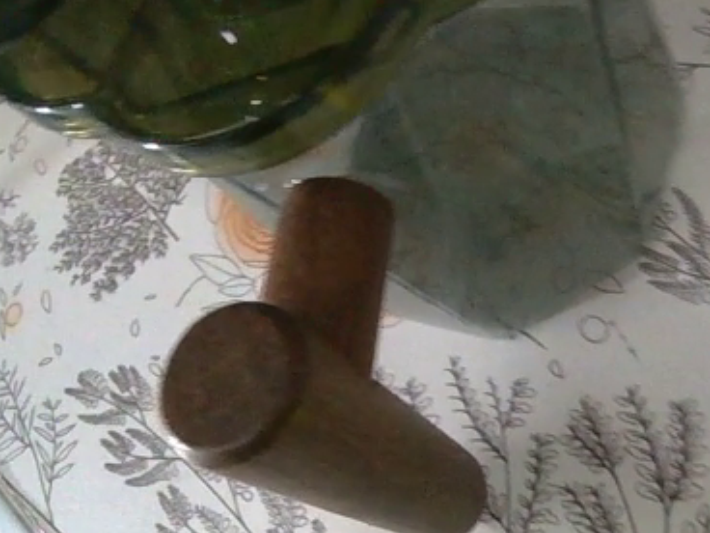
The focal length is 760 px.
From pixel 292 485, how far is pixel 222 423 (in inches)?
0.57

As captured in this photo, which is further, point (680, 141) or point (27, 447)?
point (27, 447)

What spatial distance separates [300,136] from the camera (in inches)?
3.36

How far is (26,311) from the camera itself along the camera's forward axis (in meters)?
0.248

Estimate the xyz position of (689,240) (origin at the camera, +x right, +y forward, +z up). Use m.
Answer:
(0.071, 0.154, 0.006)

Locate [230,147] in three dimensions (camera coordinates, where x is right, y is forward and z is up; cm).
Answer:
(-1.4, 8.7, 1.3)

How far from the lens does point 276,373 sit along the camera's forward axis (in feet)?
0.264

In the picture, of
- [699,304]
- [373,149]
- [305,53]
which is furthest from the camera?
[699,304]

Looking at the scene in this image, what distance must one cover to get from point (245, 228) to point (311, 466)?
0.443ft

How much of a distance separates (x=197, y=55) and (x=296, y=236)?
0.026 m

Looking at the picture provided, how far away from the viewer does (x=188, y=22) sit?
0.307 ft

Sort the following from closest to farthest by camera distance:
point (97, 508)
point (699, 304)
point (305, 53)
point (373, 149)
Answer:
point (305, 53), point (373, 149), point (699, 304), point (97, 508)

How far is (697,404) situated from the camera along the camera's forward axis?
5.62 inches

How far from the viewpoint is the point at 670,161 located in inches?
6.37

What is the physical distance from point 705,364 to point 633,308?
0.019 metres

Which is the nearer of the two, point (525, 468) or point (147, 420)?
point (525, 468)

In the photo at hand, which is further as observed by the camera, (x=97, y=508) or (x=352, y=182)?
(x=97, y=508)

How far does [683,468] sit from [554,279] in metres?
0.047

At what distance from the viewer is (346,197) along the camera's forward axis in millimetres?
105

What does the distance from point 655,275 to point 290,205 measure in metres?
0.088

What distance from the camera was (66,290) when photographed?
9.55 inches

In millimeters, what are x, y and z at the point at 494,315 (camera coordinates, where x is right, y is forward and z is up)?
(31, 164, -11)

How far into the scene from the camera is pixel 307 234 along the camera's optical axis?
102 mm
